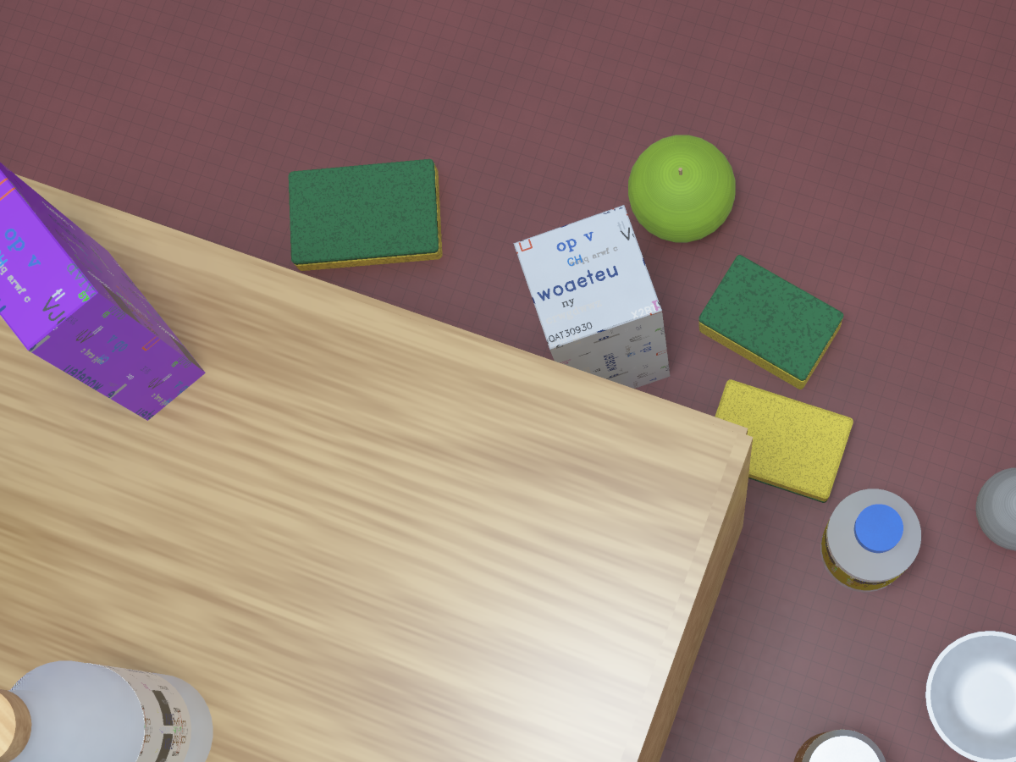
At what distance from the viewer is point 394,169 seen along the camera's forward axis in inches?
53.27

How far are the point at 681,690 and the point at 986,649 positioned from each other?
8.46 inches

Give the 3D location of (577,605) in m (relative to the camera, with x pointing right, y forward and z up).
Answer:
(0.035, 0.925, -0.114)

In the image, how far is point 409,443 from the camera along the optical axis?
952 millimetres

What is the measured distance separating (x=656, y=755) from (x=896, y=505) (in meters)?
0.224

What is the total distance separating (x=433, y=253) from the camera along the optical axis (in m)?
1.345

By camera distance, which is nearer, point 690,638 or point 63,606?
point 63,606

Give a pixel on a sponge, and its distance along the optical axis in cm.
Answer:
[787, 439], 128.0 cm

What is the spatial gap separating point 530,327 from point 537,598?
17.35 inches

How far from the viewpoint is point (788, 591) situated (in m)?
1.284

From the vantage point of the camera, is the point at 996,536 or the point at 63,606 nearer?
the point at 63,606

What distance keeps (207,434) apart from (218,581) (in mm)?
78

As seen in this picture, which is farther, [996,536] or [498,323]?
[498,323]

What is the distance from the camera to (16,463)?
3.194 ft

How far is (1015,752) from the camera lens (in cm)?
122.9

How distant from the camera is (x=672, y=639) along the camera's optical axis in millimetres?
916

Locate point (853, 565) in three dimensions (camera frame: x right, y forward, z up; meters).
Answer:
(0.225, 1.190, -0.120)

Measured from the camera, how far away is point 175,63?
4.647 feet
